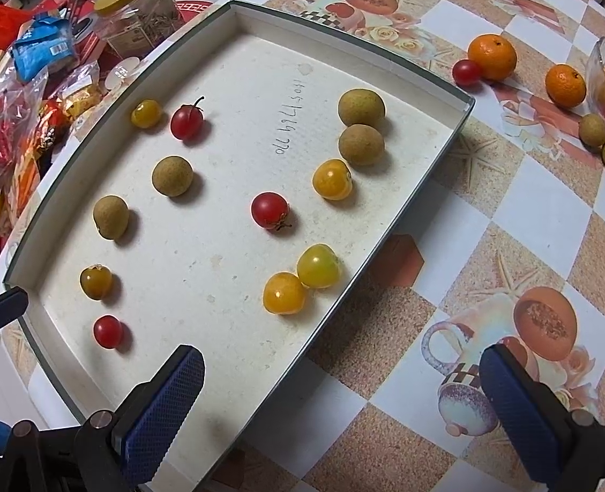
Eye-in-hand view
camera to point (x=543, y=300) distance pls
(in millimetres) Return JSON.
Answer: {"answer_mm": 158}
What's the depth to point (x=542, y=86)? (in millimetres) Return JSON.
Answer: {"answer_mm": 195}
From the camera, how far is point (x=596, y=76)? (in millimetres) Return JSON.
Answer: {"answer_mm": 152}
